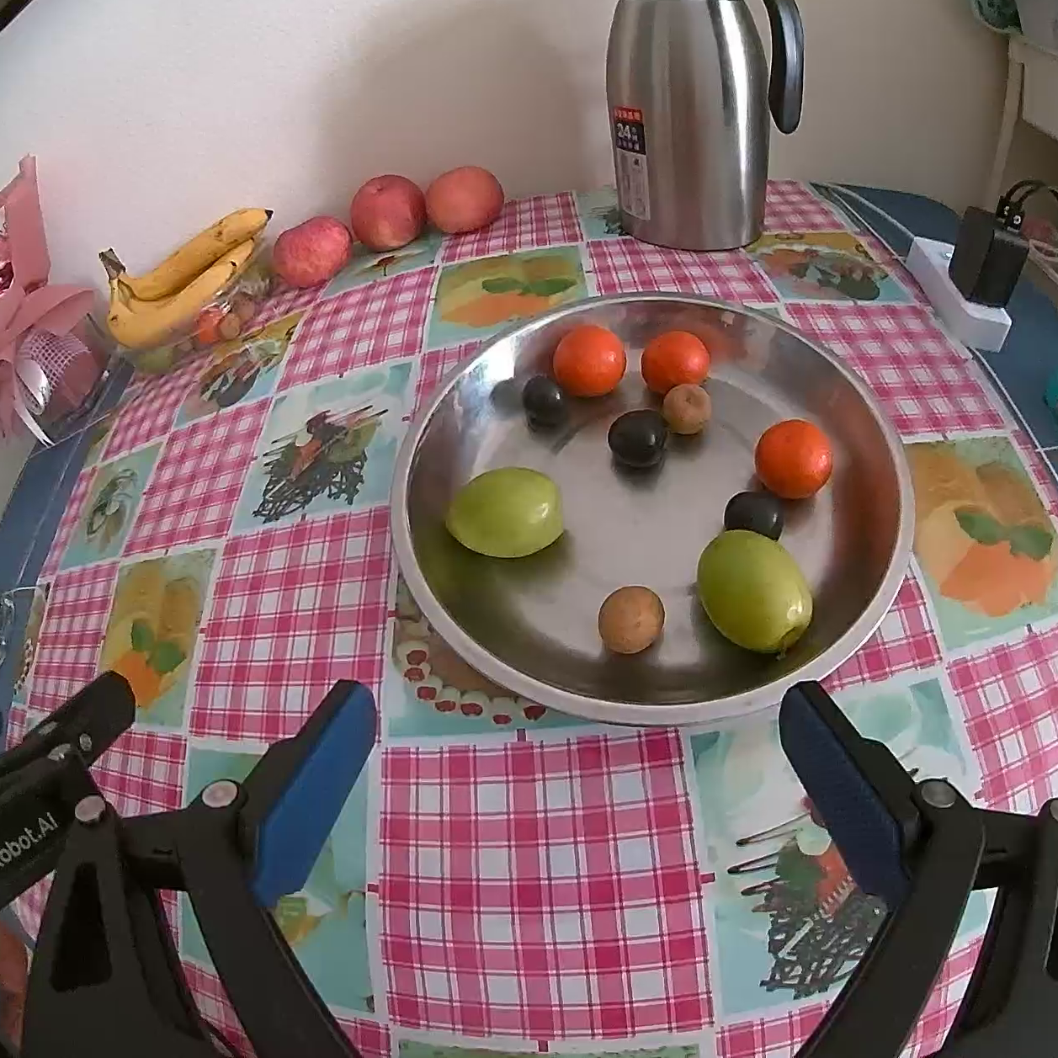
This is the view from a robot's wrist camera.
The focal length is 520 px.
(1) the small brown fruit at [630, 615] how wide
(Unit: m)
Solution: Probably around 0.025 m.
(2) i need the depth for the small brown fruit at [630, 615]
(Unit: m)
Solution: Approximately 0.191 m.
